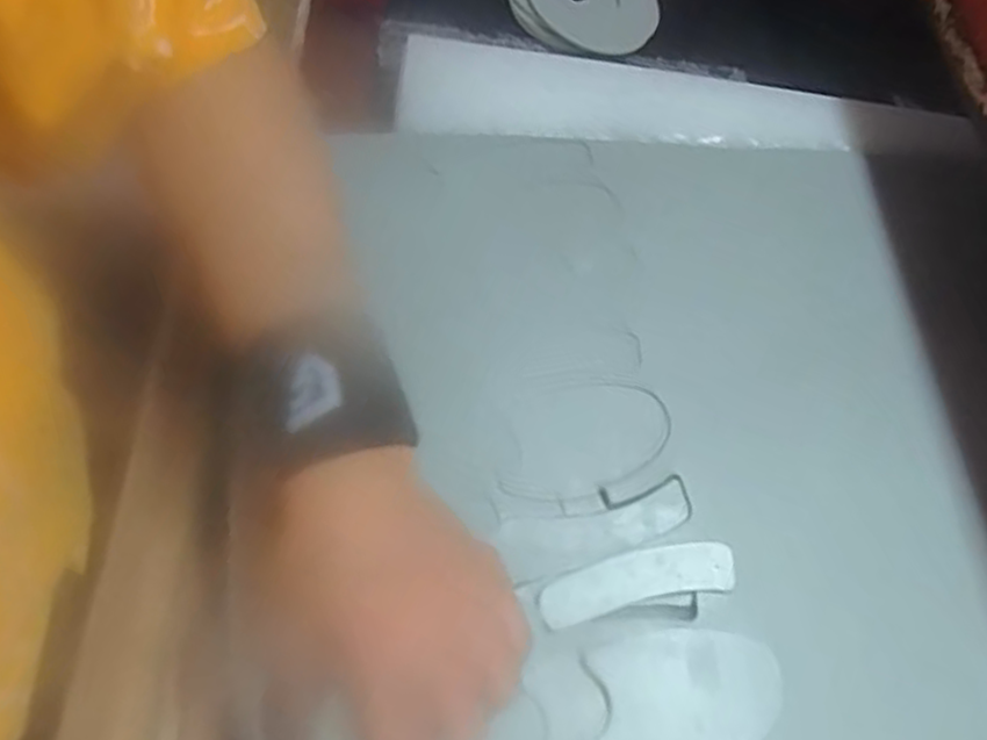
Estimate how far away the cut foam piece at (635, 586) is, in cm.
34.9
